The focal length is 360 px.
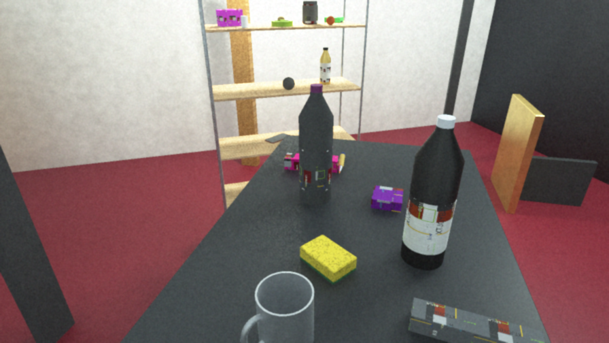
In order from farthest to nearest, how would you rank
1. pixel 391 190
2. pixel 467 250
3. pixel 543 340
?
pixel 391 190 → pixel 467 250 → pixel 543 340

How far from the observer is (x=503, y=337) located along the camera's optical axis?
1.792 ft

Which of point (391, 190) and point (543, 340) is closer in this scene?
point (543, 340)

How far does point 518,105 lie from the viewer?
2.536 metres

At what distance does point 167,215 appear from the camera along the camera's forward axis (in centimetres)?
254.7

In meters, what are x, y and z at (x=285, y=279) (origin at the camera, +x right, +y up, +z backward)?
(-0.031, -0.178, -0.588)

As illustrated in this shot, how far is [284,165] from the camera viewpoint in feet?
3.731

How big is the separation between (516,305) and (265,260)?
48.3cm

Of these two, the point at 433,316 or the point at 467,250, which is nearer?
the point at 433,316

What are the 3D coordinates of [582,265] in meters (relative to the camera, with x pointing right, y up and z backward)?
(1.613, -0.542, -2.066)

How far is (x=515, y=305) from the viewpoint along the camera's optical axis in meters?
0.648

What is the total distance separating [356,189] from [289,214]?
225 mm

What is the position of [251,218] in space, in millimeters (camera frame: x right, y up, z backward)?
(-134, -119, -898)

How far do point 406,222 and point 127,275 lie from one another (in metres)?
1.827

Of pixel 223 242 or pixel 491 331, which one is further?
pixel 223 242

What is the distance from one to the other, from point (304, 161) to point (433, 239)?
1.195 ft

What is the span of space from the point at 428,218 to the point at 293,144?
735 millimetres

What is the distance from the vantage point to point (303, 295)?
0.589m

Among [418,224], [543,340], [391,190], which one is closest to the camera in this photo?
[543,340]

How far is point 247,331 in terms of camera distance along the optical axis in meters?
0.511

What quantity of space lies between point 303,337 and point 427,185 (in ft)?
1.110

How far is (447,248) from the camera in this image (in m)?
0.790

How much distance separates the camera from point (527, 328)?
56.1cm
